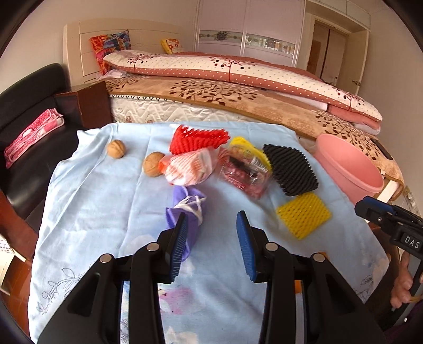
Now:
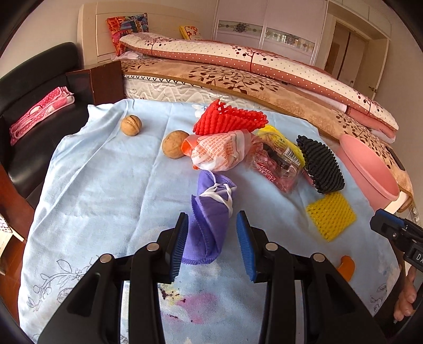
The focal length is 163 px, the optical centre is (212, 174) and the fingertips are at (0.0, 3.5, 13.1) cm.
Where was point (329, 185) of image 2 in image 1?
[296, 187]
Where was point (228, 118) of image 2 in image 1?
[191, 140]
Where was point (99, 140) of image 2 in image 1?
[90, 164]
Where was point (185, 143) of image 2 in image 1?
[160, 163]
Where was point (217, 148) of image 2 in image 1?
[185, 167]
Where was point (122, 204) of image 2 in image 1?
[113, 218]
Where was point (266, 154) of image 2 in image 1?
[233, 166]
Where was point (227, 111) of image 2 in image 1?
[191, 134]
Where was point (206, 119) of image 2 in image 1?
[175, 142]
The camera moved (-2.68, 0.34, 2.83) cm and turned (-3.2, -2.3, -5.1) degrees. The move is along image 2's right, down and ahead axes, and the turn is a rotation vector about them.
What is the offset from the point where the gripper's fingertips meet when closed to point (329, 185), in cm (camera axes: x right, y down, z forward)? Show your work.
Same point in image 1: (296, 187)
Lens distortion: too large to triangulate
Depth ≈ 16.9 cm
Right of the camera ≈ 15.0 cm
Down from the camera ≈ 1.3 cm
Offset = (right, down, depth) - fingertips = (15.0, 1.3, 16.9) - (0.0, 3.5, 13.1) = (15.0, -2.2, 3.8) cm
If I closed now, would that point be between the fingertips? no
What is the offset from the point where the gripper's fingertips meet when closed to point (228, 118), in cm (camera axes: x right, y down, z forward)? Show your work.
Same point in image 1: (191, 140)
Lens distortion: small
Corrected for the turn = (191, 140) rotated by (3.2, 2.3, 5.1) degrees = (201, 129)
Parallax in x = 201 - 228 = -27 px
Pixels from centre = 201 - 212 = -11 px
Depth = (focal length · move right - pixels from centre · move ahead) / parallax = (163 · (-2.68) - (-11) · 2.83) / (-27) = (-436.84 - (-31.13)) / (-27) = -405.71 / (-27) = 15.0 cm
Right of the camera ≈ 1.5 cm
Down from the camera ≈ -5.4 cm
Offset = (right, down, depth) - fingertips = (1.5, -5.4, 15.0) - (0.0, 3.5, 13.1) = (1.5, -8.9, 1.9) cm
If I closed now, would that point be between the fingertips? no
